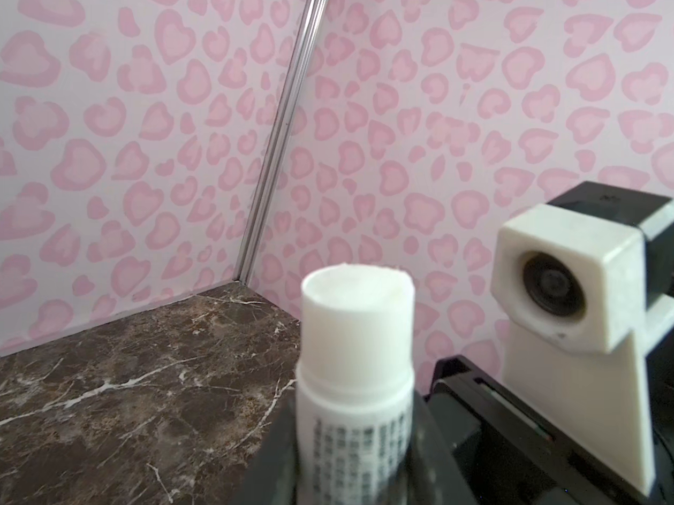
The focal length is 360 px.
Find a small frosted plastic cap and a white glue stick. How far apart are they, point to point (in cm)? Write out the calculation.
Small frosted plastic cap: pixel (358, 300), depth ≈ 6.9 cm
White glue stick: pixel (355, 369), depth ≈ 6.8 cm
Offset across the image ≈ 1.2 cm
Depth offset = 6.9 − 6.8 = 0.1 cm
Total distance = √(offset across the image² + depth offset²) = √(1.2² + 0.1²) = 1.2 cm
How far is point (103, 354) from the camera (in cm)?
53.8
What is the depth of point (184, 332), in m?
0.64
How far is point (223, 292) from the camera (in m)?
0.81
